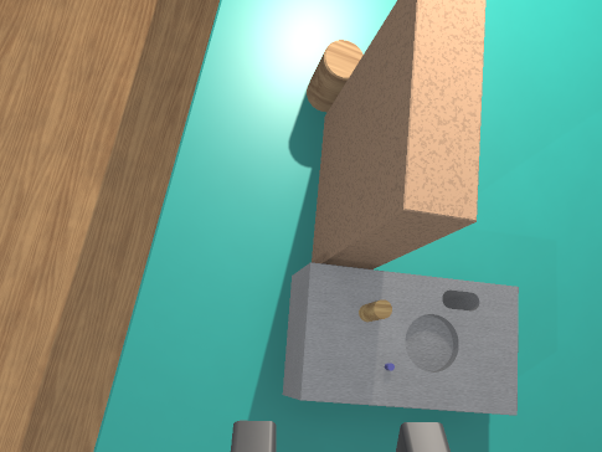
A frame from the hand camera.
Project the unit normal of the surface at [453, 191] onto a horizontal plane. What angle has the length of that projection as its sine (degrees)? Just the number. 0
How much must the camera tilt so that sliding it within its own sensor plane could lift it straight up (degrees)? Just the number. 71
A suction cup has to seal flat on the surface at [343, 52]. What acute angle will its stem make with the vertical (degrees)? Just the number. 0
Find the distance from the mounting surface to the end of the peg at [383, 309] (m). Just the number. 0.034
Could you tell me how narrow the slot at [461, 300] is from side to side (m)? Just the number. 0.015
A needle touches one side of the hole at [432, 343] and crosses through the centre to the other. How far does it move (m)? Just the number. 0.046
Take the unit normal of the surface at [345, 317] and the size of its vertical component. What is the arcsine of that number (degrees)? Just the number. 90
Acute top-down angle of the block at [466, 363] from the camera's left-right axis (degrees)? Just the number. 4
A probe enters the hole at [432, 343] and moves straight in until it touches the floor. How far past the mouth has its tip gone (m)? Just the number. 0.010
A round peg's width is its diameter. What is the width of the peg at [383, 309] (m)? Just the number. 0.014
